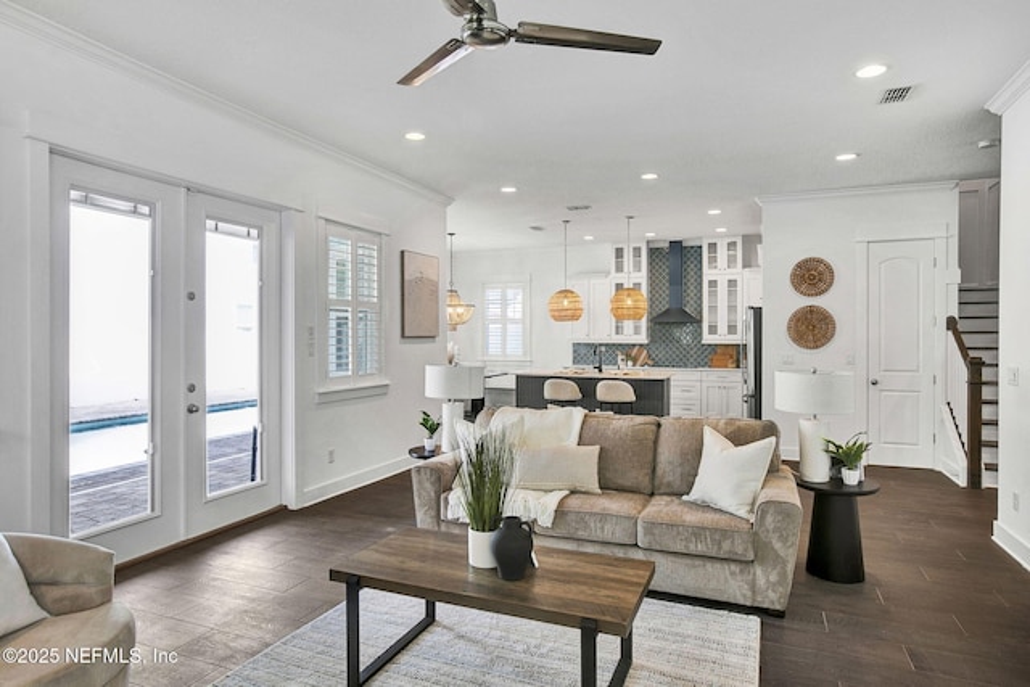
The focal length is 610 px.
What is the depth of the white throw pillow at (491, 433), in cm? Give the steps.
Edges: (455, 439), (521, 439)
True size ~ 28.5 cm
Apparent size = 521 - 455 = 66 px
Depth = focal length * true size / apparent size = 610 * 28.5 / 66 = 263.4 cm
